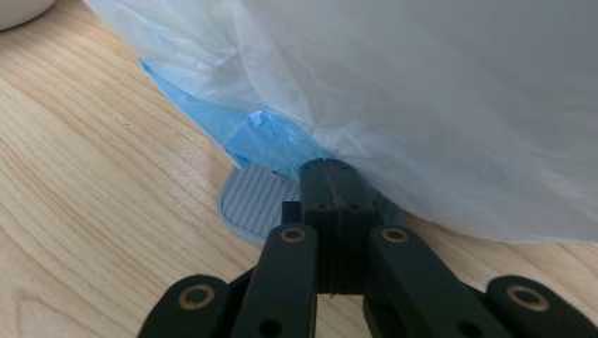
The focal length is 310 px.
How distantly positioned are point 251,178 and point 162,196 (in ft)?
0.152

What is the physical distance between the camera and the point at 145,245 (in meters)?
0.121

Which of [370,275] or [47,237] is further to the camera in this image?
[47,237]

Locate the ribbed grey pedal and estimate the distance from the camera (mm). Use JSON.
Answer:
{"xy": [251, 202], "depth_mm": 116}

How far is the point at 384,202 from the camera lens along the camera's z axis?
9.8 centimetres

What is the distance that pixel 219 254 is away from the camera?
0.118 metres

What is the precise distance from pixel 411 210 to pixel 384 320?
0.038m

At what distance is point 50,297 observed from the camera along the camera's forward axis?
11.1cm

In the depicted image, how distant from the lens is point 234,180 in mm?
127

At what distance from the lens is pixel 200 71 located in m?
0.084

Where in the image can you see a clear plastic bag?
(423, 90)

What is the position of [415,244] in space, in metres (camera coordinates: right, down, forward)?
(0.026, 0.017, 0.068)

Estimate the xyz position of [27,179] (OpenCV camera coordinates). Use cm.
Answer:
(-12.6, 0.5, 14.1)

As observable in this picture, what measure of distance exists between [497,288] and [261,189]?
0.075 meters

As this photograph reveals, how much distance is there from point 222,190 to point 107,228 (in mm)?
49

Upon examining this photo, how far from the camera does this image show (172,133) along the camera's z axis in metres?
0.154

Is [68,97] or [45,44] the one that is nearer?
[68,97]

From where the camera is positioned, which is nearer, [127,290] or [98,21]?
[127,290]

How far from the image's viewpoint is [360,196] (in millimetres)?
82
